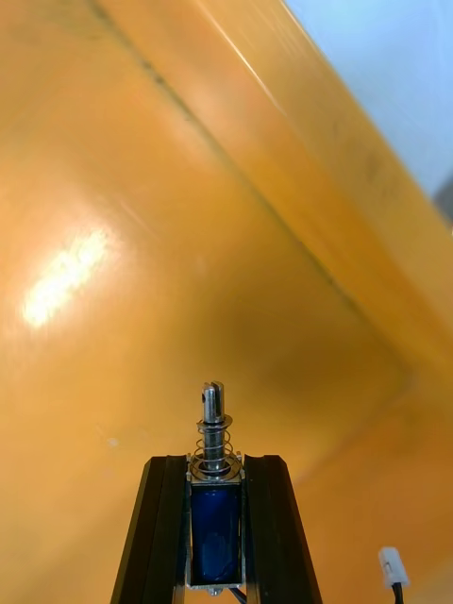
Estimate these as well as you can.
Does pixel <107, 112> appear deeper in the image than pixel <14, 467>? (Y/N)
N.
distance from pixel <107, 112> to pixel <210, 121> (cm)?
Approximately 4.0cm.
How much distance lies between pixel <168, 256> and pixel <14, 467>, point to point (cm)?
Approximately 12.1cm.
